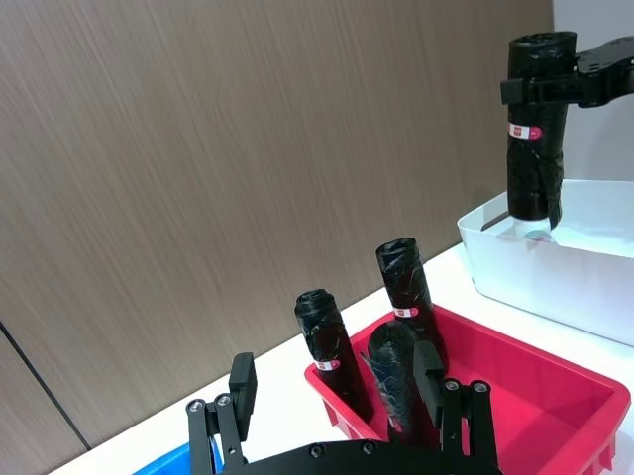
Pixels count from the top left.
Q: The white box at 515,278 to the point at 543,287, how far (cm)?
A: Approx. 3.7 cm.
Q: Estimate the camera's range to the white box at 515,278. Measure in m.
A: Approx. 0.501 m.
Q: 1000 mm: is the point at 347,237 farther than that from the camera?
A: No.
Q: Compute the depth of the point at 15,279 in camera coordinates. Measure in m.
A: Approx. 0.446 m.
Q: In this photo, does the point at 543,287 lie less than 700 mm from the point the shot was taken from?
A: Yes.
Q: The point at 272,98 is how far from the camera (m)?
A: Approx. 0.541 m.
